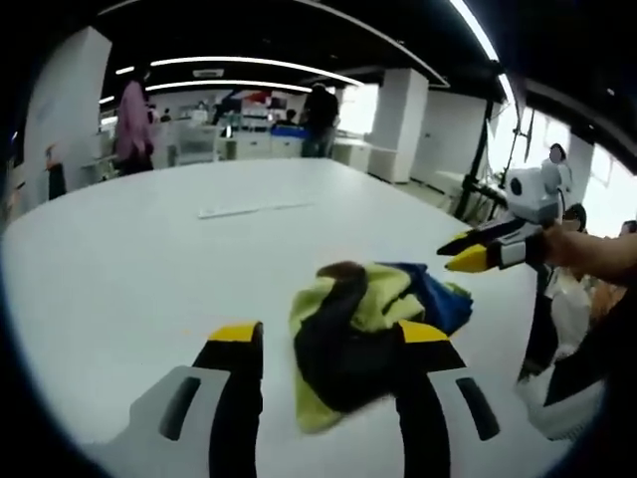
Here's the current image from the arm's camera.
I want to know how far the white table at (149, 259) is from the camera. No need to be exact.

25 cm

Where along the depth axis is the faint pale strip at (244, 209), counting from the camera? No need to be exact.

45 cm

If I'm looking through this camera, how far away is the crumpled garment at (363, 319)? No need to be exact.

19 cm

I'd like the distance from the camera to the spot at pixel (210, 118). No need to be exact.

445 cm

Tell me which of the spot at pixel (215, 387) and the spot at pixel (306, 270) is more distant from the lens.

the spot at pixel (306, 270)

